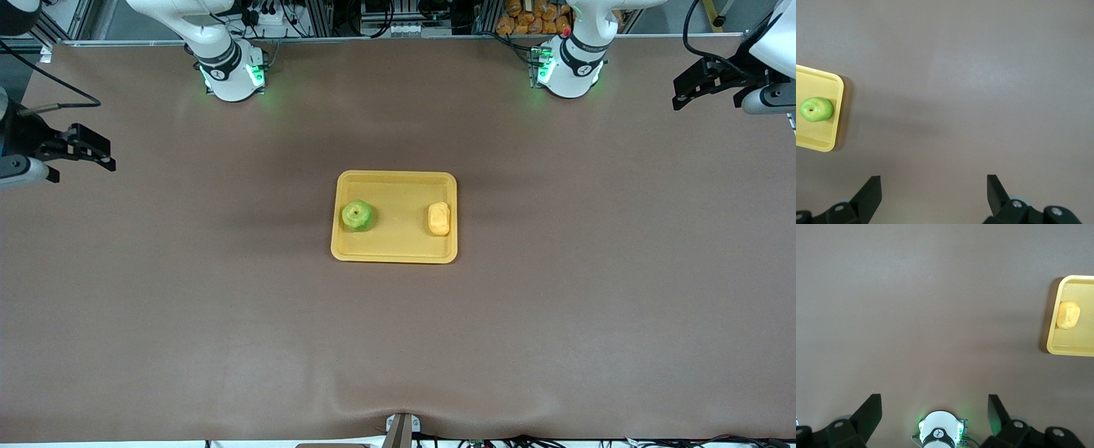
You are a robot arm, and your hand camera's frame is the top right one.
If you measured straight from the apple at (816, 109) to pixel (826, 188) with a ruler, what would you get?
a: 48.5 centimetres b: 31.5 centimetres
b
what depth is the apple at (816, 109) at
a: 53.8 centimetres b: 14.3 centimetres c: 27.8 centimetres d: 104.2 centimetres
a
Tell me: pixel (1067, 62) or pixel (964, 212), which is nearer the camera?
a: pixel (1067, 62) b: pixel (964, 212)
a
